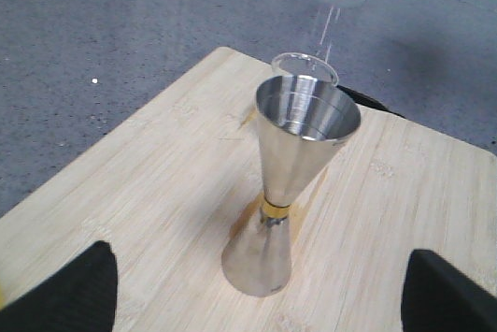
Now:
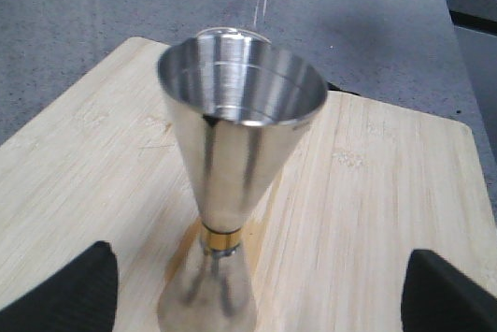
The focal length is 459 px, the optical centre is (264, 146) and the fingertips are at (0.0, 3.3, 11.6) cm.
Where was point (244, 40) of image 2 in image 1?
[312, 80]
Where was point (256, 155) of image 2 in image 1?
[307, 159]
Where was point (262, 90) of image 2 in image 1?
[319, 114]
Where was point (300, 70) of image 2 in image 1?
[346, 105]
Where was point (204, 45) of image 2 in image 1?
[286, 80]
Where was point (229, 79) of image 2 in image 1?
[298, 104]
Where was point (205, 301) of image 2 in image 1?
[257, 253]
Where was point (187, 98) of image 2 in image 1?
[269, 114]
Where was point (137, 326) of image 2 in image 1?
[208, 264]
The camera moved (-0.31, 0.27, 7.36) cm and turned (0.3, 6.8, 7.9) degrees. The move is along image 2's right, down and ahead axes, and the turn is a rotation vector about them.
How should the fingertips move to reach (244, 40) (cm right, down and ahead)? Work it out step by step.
Match in image 1: (312, 80)
Lens distortion: small
With the camera's turn undone = (312, 80) rotated by (-0.3, -6.8, -7.9) degrees = (248, 81)
Disparity in y = 81 - 40 = 41 px
Pixels from centre = 81 - 146 = -65 px
Depth = (focal length × move down - pixels from centre × move ahead) / disparity = (459 × 0.27 - (-65) × 7.36) / 41 = (123.93 - (-478.4)) / 41 = 602.33 / 41 = 14.7 cm
Right of the camera = (x - centre x) × depth / focal length = (244 - 264) × 14.7 / 459 = -0.6 cm
Down from the camera = (y - centre y) × depth / focal length = (40 - 146) × 14.7 / 459 = -3.4 cm
Offset = (right, down, depth) - fingertips = (-0.6, -3.4, 14.7) - (0.0, 3.3, 11.6) = (-0.6, -6.7, 3.1) cm
If I closed now, would that point be between the fingertips? no
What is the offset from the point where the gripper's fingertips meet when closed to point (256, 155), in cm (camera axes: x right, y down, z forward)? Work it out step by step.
Match in image 1: (307, 159)
Lens distortion: small
With the camera's turn undone = (307, 159) rotated by (-0.3, -6.8, -7.9) degrees = (254, 159)
Disparity in y = 159 - 155 = 4 px, too small to triangulate
Depth by eye ≈ 12.0 cm
Right of the camera = (x - centre x) × depth / focal length = (256 - 264) × 12.0 / 459 = -0.2 cm
Down from the camera = (y - centre y) × depth / focal length = (155 - 146) × 12.0 / 459 = 0.2 cm
Offset = (right, down, depth) - fingertips = (-0.2, 0.2, 12.0) - (0.0, 3.3, 11.6) = (-0.2, -3.1, 0.4) cm
If I closed now, would that point be between the fingertips? no
